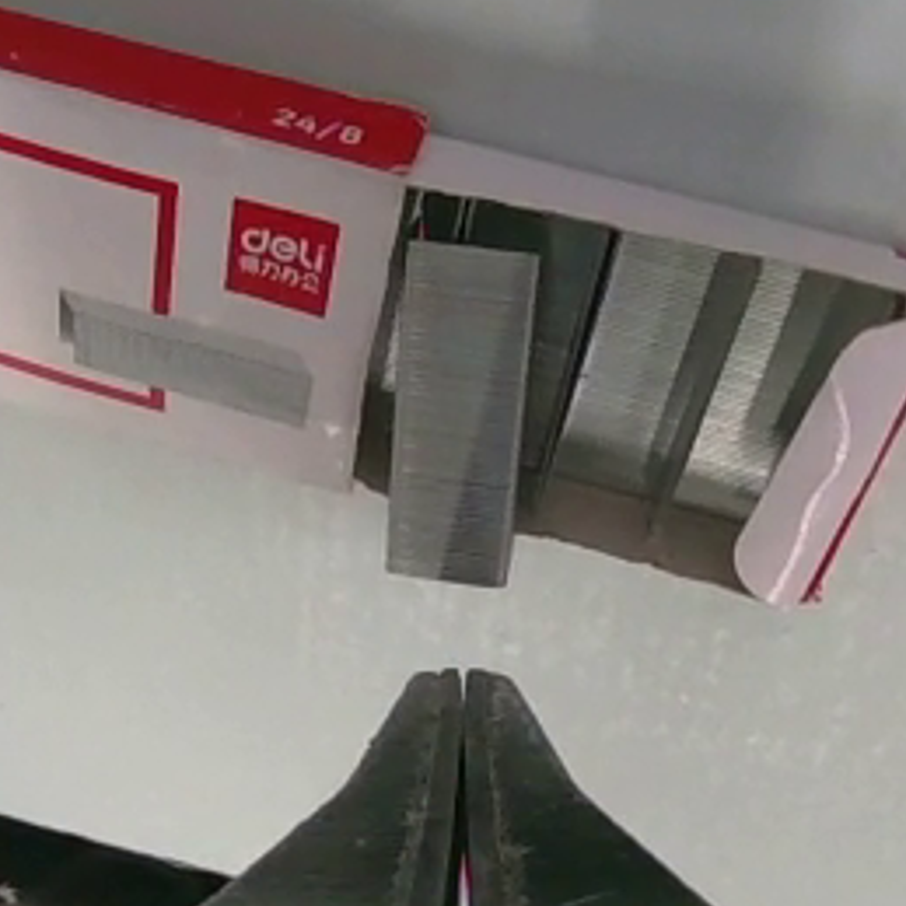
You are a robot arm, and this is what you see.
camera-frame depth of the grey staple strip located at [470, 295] 130 mm or so.
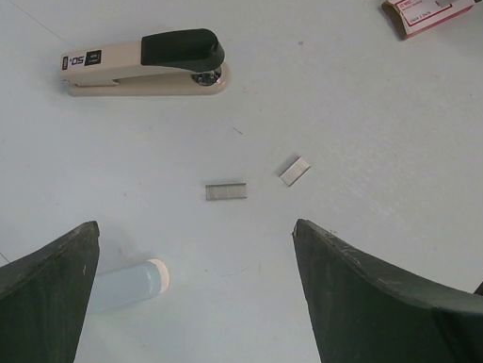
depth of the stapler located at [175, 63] 292 mm or so.
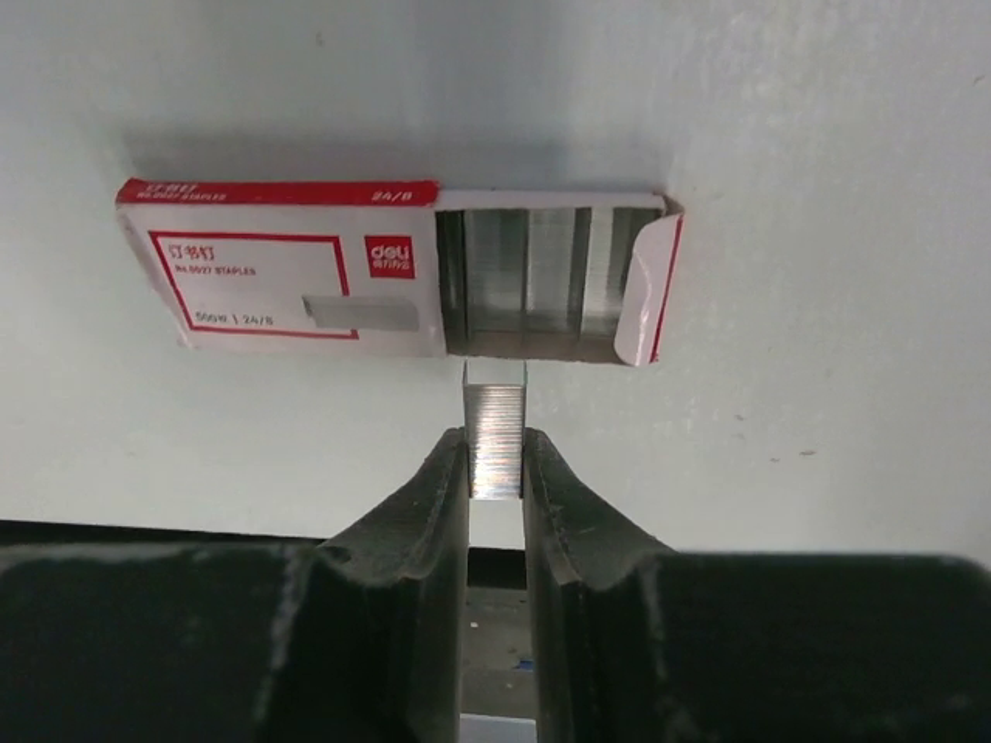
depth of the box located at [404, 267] 132 mm or so.
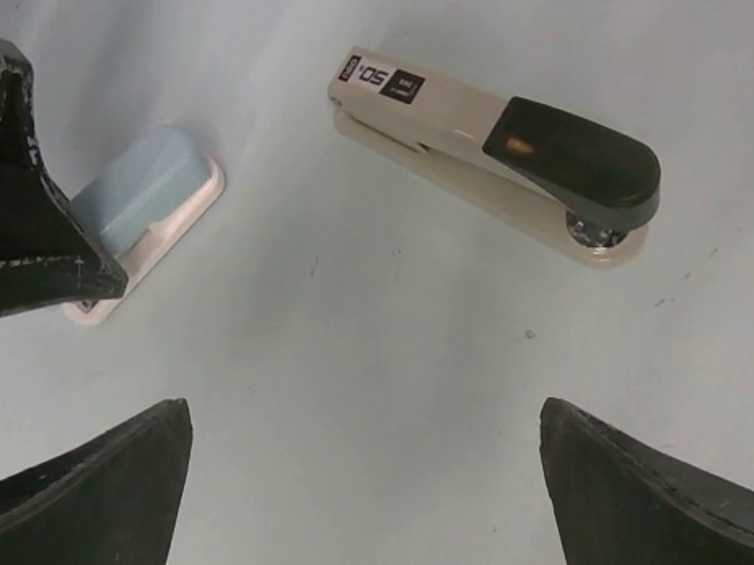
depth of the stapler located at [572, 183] 229 mm or so.
